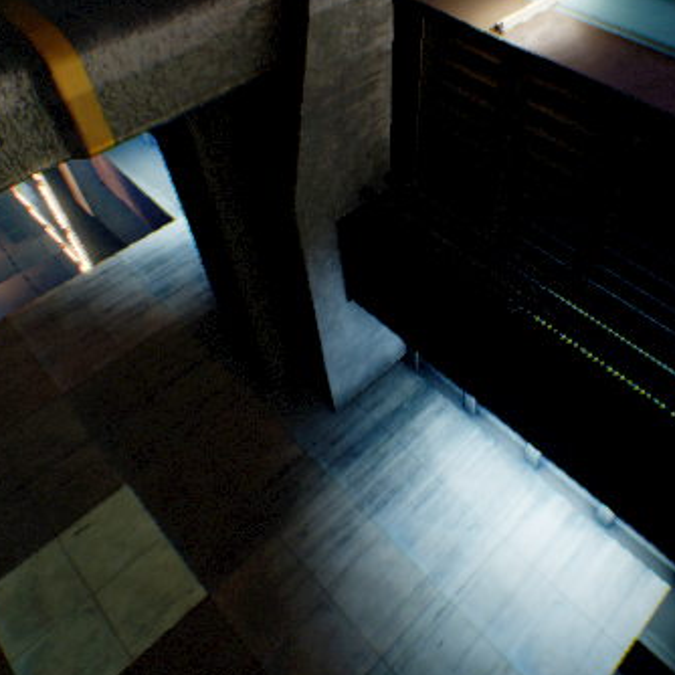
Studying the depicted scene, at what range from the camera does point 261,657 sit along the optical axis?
1236 cm

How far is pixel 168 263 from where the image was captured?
18.3m

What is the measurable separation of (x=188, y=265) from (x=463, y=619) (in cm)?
1112

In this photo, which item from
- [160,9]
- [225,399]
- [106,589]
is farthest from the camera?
[225,399]

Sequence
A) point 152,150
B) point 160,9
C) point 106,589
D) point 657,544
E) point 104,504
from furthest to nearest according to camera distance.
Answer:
point 152,150
point 104,504
point 106,589
point 657,544
point 160,9

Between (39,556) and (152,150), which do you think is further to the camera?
(152,150)

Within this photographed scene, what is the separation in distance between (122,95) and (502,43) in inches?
184

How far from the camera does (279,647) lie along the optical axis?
12406 millimetres

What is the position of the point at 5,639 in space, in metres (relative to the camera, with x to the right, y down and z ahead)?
(-5.69, 5.16, 13.16)

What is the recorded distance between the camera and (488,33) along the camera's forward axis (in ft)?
25.4

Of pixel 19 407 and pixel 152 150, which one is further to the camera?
pixel 152 150

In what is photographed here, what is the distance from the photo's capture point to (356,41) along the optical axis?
870 cm

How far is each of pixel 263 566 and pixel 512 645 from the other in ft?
15.6

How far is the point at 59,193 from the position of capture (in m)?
24.6

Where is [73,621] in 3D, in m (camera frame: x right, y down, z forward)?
(-4.57, 4.93, 13.17)

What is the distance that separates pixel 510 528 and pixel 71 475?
9089mm

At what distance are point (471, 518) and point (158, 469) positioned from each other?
6.59 meters

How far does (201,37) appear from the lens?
7812 millimetres

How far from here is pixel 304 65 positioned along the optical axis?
8417 mm

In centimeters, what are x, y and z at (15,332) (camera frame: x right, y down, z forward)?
(-782, -28, 1739)

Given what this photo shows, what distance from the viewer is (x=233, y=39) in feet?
26.6

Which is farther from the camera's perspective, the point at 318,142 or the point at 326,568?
the point at 326,568

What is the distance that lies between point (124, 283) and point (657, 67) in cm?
1455
